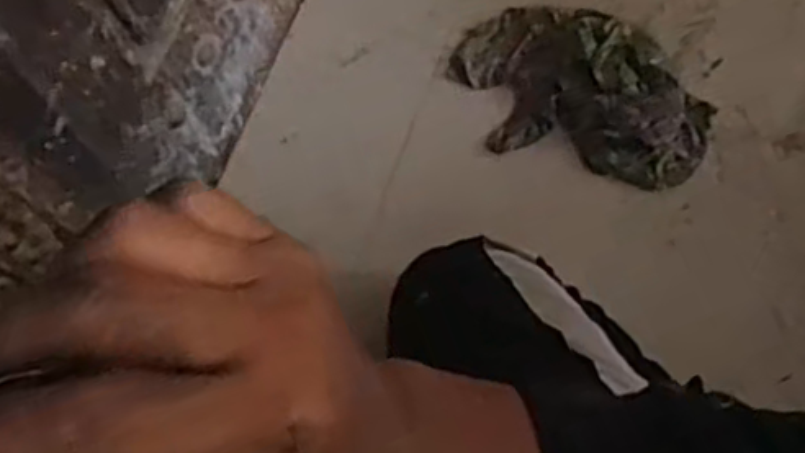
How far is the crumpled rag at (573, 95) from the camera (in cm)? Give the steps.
Edge pixels: (447, 58), (712, 122)
Real size: about 27.5 cm
Size in the image = sqrt((712 - 447)^2 + (122 - 58)^2) = 273 px
Focal length: about 990 px
Depth = focal length * real size / size in the image = 990 * 27.5 / 273 = 99.7 cm
